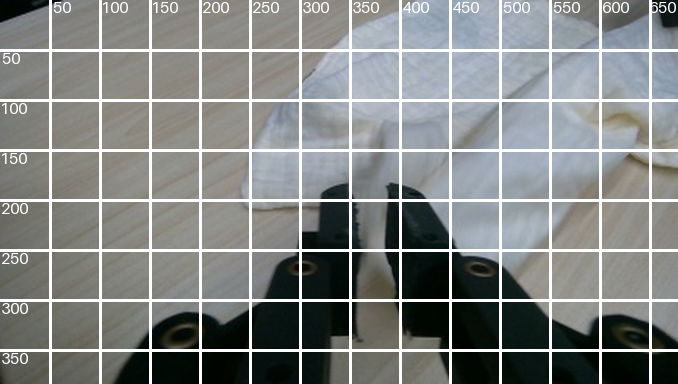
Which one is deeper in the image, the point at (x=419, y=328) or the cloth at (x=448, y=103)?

cloth at (x=448, y=103)

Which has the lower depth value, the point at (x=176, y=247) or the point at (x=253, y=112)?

point at (x=176, y=247)

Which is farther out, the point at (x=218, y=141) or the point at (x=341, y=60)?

point at (x=341, y=60)

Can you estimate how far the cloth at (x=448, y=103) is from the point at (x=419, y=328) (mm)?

170

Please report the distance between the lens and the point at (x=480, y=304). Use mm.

61

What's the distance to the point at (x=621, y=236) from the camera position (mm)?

167

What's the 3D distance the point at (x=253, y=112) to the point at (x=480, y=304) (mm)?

188

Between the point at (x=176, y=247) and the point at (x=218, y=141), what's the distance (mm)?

67

